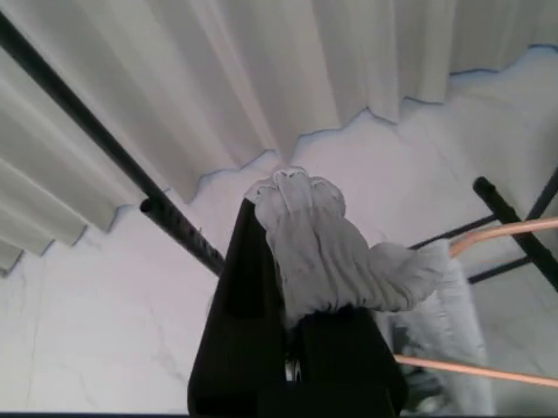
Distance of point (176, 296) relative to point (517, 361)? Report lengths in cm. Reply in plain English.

Just about 99 cm.

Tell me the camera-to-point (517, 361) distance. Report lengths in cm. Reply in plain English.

Approximately 98 cm.

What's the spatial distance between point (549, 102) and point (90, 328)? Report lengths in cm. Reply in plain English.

Roughly 175 cm in a straight line.

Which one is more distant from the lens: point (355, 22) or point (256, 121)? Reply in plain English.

Point (256, 121) is further.

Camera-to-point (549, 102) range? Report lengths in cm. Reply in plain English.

I'd say 133 cm.

